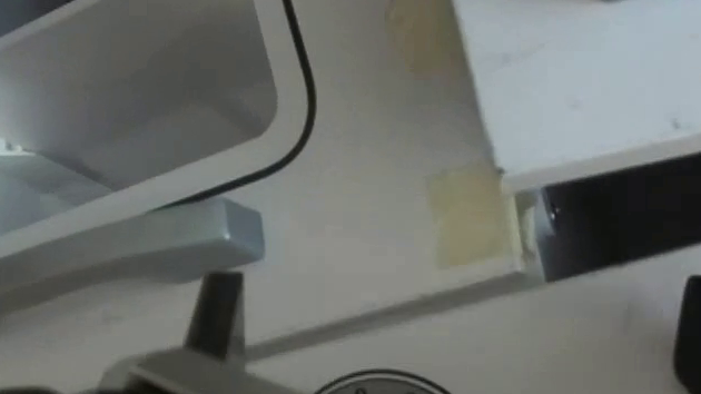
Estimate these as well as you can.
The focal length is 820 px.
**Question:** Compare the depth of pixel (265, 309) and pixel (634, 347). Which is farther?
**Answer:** Pixel (265, 309).

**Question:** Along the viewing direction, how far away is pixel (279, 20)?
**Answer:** 10.4 inches.

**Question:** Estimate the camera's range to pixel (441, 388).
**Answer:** 8.1 inches.

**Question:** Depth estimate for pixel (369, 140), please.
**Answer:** 9.2 inches.

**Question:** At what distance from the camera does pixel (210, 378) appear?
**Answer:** 4.1 inches.

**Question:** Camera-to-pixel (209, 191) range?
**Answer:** 9.6 inches.

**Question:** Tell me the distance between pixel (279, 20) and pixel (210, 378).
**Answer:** 7.0 inches.

